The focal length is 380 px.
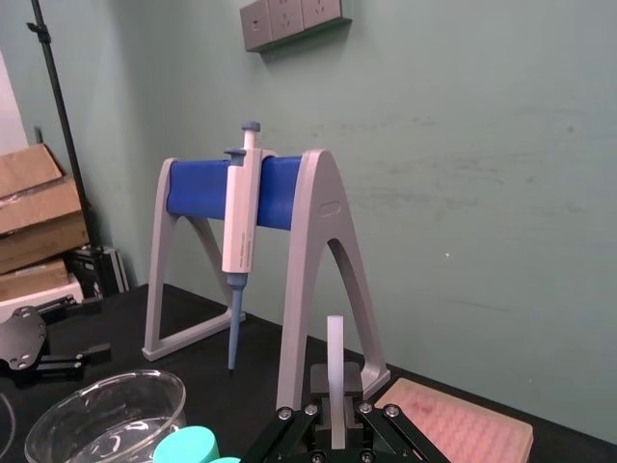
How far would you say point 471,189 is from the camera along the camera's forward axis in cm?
62.3

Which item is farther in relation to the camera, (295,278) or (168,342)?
(168,342)

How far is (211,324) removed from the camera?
1.960 ft

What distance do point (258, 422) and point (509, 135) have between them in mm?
524

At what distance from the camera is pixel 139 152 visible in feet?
4.361

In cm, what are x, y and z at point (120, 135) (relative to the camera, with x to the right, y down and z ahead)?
(-71.0, -37.8, 139.4)

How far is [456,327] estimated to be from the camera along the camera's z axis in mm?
705

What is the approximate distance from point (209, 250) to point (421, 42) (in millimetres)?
478

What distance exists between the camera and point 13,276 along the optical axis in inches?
57.83

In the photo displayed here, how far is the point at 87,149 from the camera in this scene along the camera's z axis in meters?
1.623

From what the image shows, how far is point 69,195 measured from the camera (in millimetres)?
1590

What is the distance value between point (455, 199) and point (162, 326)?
54.2cm

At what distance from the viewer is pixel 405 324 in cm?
77.9

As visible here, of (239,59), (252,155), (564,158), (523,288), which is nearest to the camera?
(252,155)

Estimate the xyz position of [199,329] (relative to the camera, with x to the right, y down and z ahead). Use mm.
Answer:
(-174, 142, 585)

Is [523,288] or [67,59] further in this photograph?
[67,59]

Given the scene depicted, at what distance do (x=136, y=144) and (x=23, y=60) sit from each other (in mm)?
1128

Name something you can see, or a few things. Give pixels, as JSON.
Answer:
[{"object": "rod", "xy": [335, 370]}]
